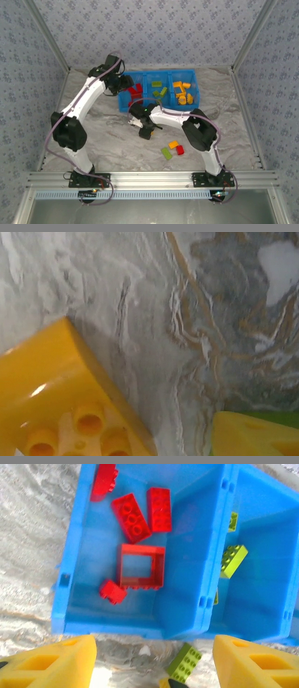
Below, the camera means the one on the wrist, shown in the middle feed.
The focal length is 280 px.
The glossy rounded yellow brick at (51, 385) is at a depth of 7.7 cm.
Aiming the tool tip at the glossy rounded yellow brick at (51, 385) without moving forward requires 1.7 cm to the left and 2.3 cm up.
